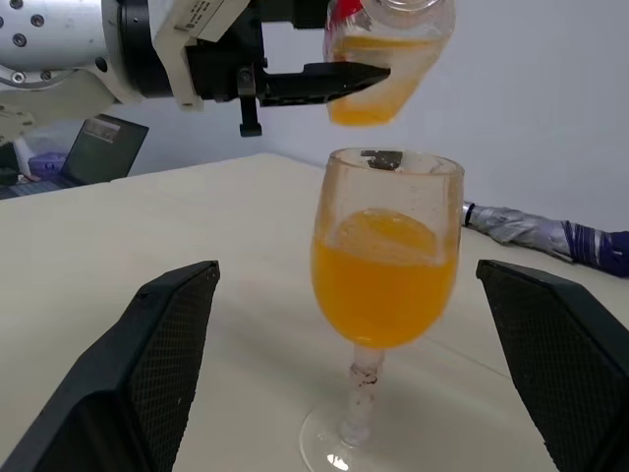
distance from camera to the spot at pixel (328, 446)?
[1] 0.235 m [2] 0.111 m

1

distance from camera to the spot at pixel (420, 383)?
[1] 0.409 m [2] 0.285 m

2

distance from camera to the spot at pixel (439, 352)?
[1] 0.319 m [2] 0.211 m

1

distance from camera to the spot at pixel (567, 328)?
[1] 0.151 m [2] 0.328 m [3] 0.069 m

3

